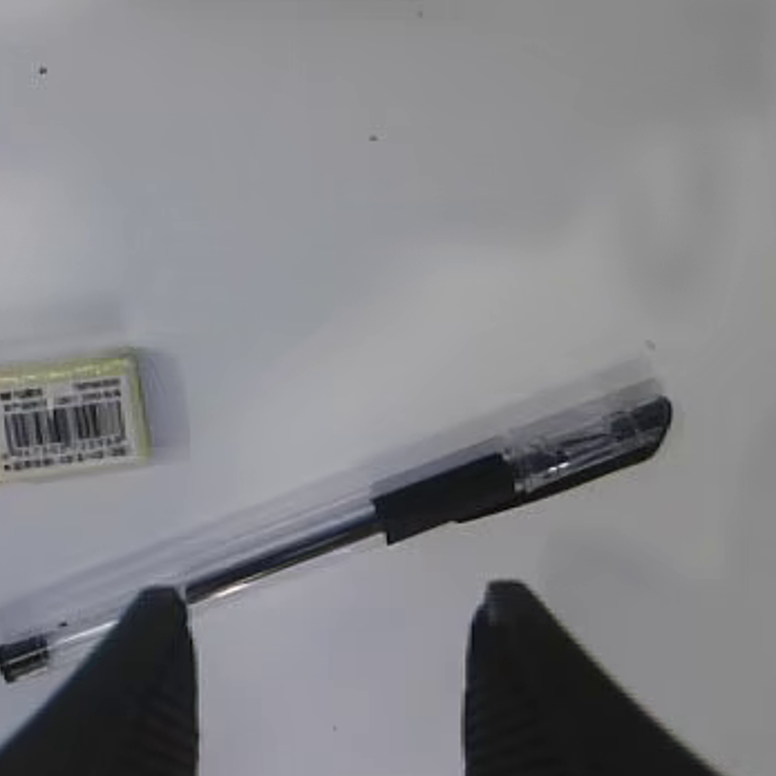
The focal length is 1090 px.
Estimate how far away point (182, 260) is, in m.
0.224
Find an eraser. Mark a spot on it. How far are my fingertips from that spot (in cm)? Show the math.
Where the fingertips would meet: pixel (326, 616), depth ≈ 12.1 cm
Eraser: pixel (59, 412), depth ≈ 21.2 cm
Ahead = object depth - fingertip depth = 21.2 - 12.1 = 9.1 cm
Right of the fingertips ≈ -5.2 cm
Down from the fingertips ≈ -2.0 cm
Distance = √(ahead² + right² + down²) = √(9.1² + (-5.2)² + (-2.0)²) = 10.7 cm
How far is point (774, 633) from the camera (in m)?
0.257
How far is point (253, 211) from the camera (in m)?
0.224
